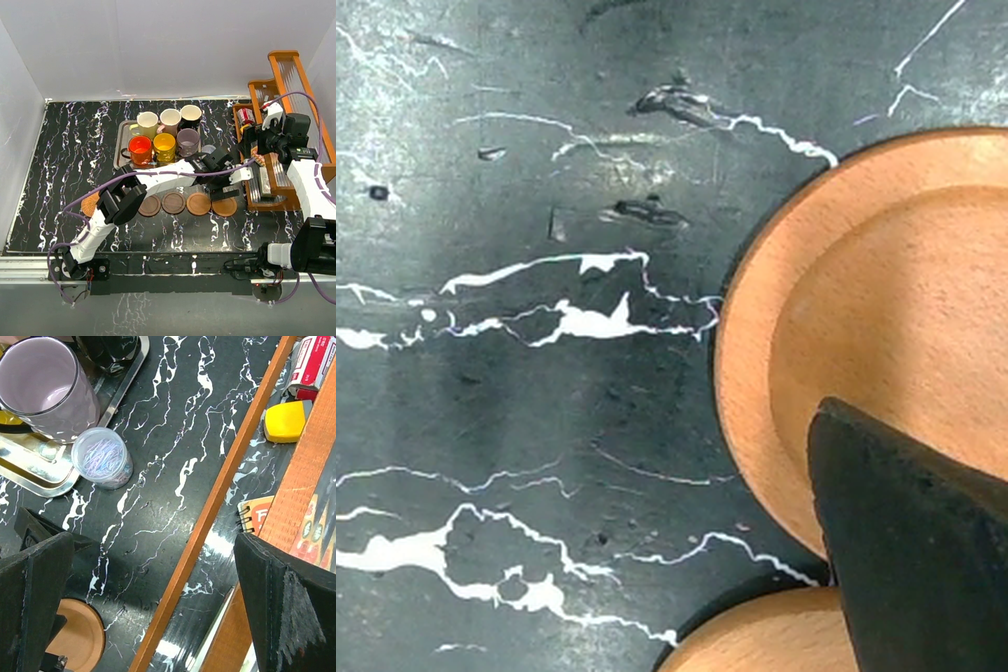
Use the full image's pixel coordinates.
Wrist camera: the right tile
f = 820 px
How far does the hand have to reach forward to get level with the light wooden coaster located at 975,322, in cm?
1.3 cm
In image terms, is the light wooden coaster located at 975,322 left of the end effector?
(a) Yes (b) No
(b) No
